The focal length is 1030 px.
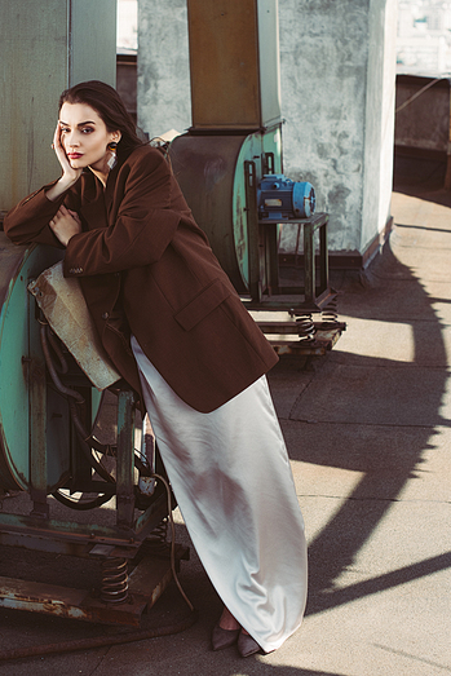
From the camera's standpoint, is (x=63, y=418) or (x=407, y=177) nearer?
(x=63, y=418)

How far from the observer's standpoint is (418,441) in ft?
17.4

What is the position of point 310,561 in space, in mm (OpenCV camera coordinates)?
(328, 861, 4021)

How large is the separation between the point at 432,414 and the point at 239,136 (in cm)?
198

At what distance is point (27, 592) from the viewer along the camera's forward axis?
3.49m

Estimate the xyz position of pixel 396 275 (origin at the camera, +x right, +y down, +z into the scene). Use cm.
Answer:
(150, -55, 907)

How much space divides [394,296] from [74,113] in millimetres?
5532

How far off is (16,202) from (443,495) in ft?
7.50

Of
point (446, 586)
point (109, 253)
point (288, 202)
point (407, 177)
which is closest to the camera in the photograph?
point (109, 253)

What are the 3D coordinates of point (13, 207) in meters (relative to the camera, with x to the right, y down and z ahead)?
(-0.77, -0.47, 3.68)

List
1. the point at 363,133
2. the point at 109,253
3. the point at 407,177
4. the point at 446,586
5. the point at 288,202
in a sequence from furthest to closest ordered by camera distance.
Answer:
the point at 407,177, the point at 363,133, the point at 288,202, the point at 446,586, the point at 109,253

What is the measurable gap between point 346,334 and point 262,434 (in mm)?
4077

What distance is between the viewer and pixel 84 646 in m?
3.40

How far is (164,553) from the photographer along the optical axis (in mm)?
3865

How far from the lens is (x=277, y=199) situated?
6.09m

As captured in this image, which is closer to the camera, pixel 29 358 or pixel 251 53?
pixel 29 358

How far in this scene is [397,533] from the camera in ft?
14.0

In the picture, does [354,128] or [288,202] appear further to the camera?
[354,128]

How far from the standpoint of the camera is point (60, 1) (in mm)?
3468

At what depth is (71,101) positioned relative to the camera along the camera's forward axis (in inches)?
125

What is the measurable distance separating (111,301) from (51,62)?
91 centimetres

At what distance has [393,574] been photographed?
391cm

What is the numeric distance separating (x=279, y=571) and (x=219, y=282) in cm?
100
